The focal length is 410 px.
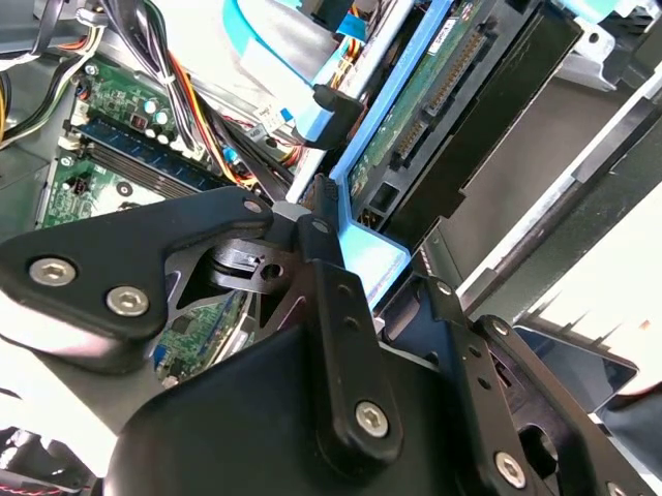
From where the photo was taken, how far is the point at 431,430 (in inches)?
2.94

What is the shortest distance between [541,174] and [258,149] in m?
0.15

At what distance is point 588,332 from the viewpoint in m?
0.40

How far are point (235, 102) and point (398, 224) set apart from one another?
201 millimetres

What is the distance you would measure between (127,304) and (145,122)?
0.817ft

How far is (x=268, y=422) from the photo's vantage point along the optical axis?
6.2 cm

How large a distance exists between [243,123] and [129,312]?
252 millimetres

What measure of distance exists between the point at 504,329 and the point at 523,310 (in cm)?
5.2

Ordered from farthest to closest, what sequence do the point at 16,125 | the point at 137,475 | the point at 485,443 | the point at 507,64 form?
the point at 16,125 > the point at 507,64 > the point at 485,443 > the point at 137,475

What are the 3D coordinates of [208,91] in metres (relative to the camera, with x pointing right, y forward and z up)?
(-0.086, 0.289, 0.109)

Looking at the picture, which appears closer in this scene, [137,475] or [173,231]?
[137,475]

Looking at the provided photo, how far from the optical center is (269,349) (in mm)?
74

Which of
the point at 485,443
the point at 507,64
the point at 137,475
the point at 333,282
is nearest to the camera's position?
the point at 137,475

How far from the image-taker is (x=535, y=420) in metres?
0.10

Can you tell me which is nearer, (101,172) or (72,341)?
(72,341)

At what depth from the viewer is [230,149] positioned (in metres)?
0.25

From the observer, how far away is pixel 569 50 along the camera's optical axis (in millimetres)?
114

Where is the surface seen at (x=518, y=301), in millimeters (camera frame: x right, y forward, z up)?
(75, 162, -22)

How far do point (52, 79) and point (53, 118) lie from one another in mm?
31

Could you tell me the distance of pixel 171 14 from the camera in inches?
10.50

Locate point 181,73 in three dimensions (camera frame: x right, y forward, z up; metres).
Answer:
(-0.081, 0.222, 0.094)

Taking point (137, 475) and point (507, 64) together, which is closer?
point (137, 475)

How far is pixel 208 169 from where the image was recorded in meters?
0.29
